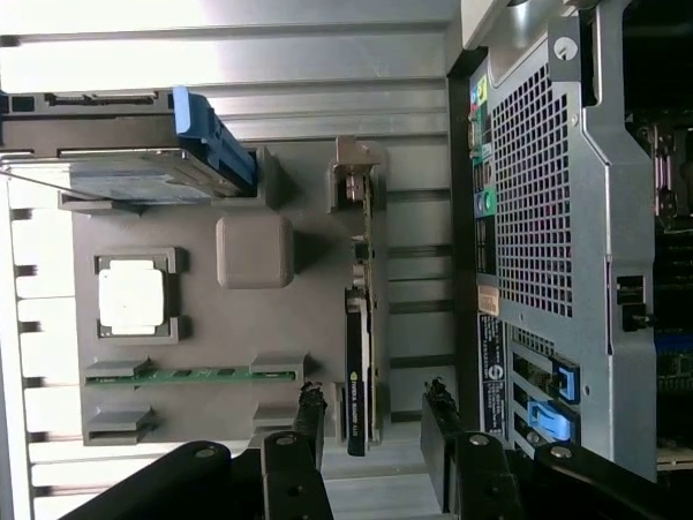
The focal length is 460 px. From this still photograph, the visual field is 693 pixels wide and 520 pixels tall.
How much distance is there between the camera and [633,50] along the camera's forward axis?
11.89 inches

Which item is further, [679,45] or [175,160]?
[679,45]

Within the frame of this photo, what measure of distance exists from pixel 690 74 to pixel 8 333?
1.668ft

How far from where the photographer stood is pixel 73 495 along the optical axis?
328 mm

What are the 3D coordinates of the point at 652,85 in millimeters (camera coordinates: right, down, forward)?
(208, -118, 304)

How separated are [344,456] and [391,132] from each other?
0.774 feet

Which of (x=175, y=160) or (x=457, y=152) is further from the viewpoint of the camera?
(x=457, y=152)

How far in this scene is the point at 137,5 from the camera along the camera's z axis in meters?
0.321

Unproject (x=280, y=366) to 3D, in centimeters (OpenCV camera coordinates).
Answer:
(-4.3, 6.9, 29.7)

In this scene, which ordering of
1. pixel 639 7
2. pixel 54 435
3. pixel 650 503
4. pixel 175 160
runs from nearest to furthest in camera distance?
pixel 650 503 < pixel 175 160 < pixel 639 7 < pixel 54 435

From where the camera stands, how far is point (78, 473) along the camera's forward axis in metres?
0.327

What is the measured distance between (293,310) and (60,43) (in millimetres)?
251

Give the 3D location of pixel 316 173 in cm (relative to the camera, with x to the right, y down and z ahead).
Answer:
(-2.1, -6.1, 32.0)

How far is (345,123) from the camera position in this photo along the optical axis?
1.060ft

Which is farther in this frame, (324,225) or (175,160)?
(324,225)

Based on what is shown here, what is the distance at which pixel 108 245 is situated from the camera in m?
0.315

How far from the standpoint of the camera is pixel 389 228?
325 millimetres

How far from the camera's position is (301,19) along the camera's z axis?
0.321 m

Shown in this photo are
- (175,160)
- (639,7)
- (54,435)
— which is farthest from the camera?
(54,435)

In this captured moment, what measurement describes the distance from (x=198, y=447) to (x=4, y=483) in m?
0.336

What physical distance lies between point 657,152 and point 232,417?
0.347 m

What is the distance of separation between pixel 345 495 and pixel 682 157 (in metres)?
0.334

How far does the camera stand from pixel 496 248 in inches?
10.64
